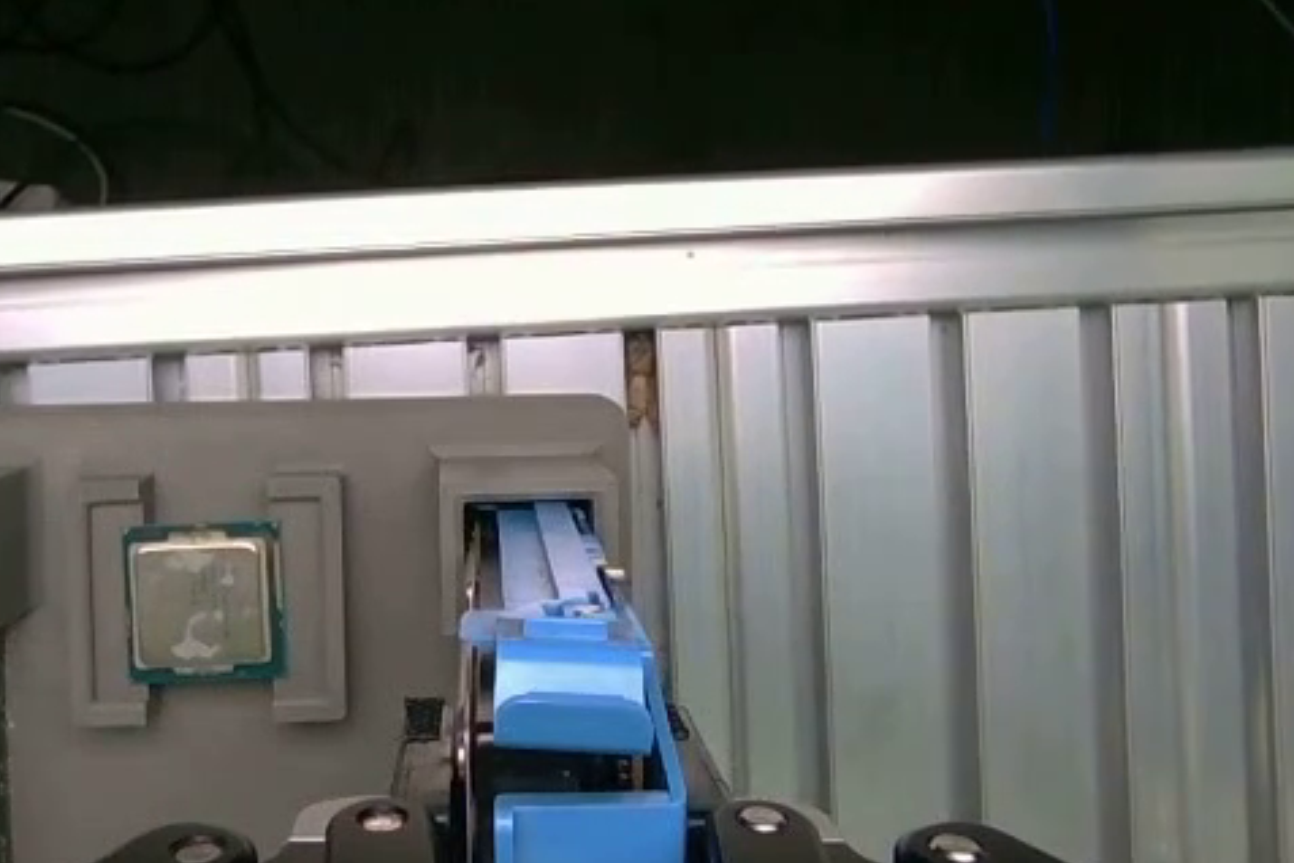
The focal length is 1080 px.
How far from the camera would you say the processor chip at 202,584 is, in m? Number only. 0.252
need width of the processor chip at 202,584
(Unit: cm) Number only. 3.5
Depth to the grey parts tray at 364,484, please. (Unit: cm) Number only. 26.5
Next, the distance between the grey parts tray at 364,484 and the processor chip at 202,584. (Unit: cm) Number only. 4.5
